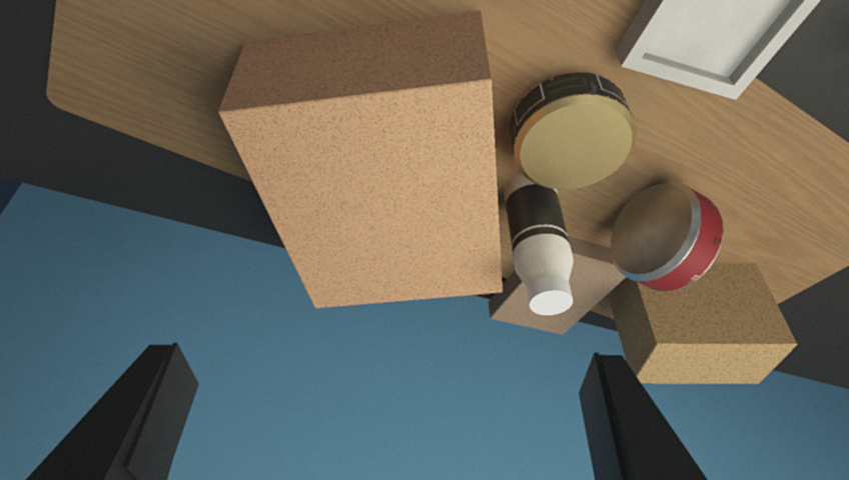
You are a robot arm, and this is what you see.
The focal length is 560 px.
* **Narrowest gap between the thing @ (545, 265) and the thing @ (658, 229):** 5 cm
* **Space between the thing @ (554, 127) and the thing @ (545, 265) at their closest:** 1 cm
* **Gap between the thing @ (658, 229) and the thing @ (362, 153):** 10 cm
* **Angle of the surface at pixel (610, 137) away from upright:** 90 degrees
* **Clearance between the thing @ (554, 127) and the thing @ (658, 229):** 6 cm
